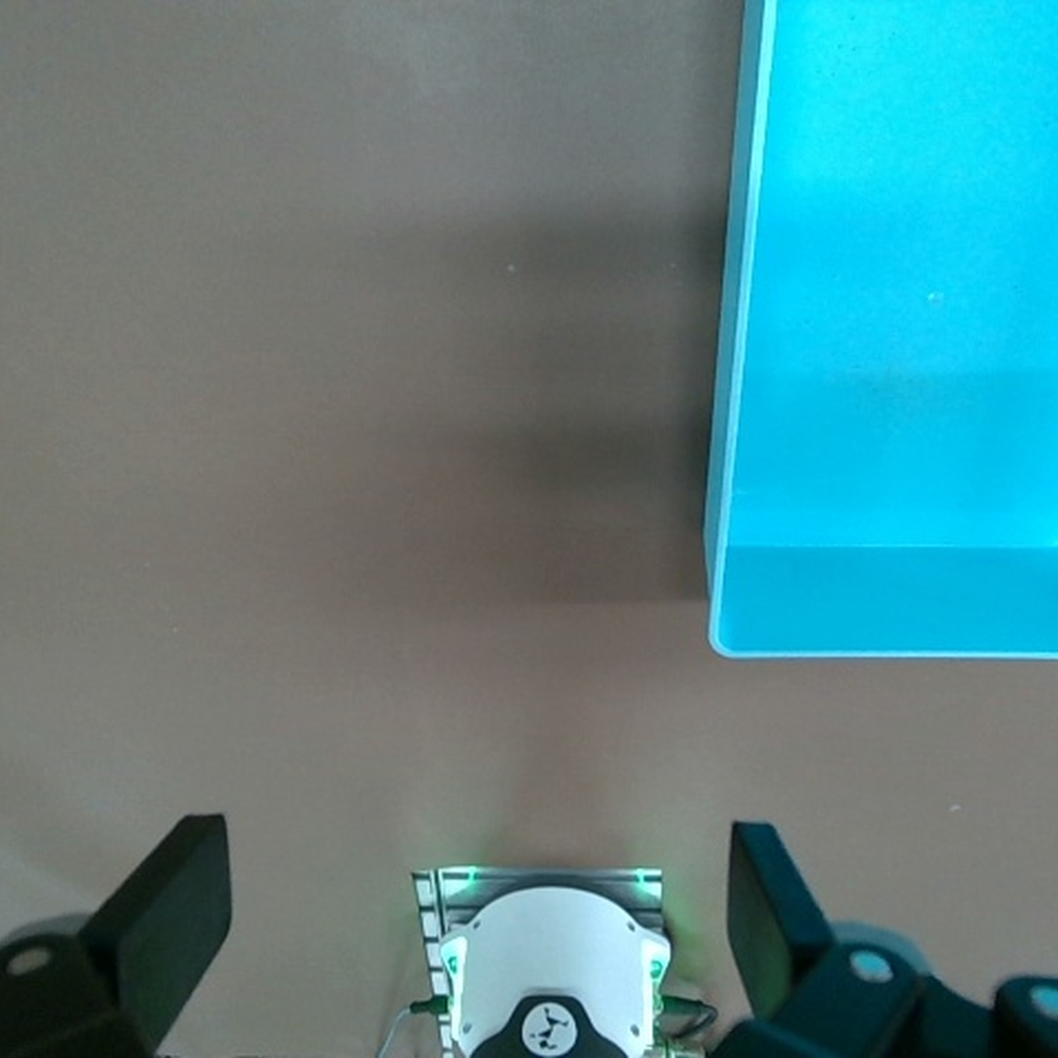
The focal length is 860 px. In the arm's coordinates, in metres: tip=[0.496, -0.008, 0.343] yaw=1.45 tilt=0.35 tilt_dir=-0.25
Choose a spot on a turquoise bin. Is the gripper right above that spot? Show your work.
Turquoise bin: at (975, 457)
Going straight down, the gripper lands at: (545, 361)
Offset right in the picture ≈ 0.248 m
Offset up in the picture ≈ -0.056 m
Picture right, in the arm's axes = (cos(yaw), sin(yaw)) = (cos(1.45), sin(1.45)) = (0.121, 0.993)
Picture up, in the arm's axes = (-sin(yaw), cos(yaw)) = (-0.993, 0.121)
Move = offset right * picture right + offset up * picture up = 0.248 * (0.121, 0.993) + (-0.056) * (-0.993, 0.121) = (0.086, 0.239) m
Target = tip + move = (0.496, -0.008) + (0.086, 0.239) = (0.582, 0.231) m
Length of the move = sqrt(0.086^2 + 0.239^2) = 0.254 m
Lined up (within 0.02 m)? 0.254 >= 0.02, so no
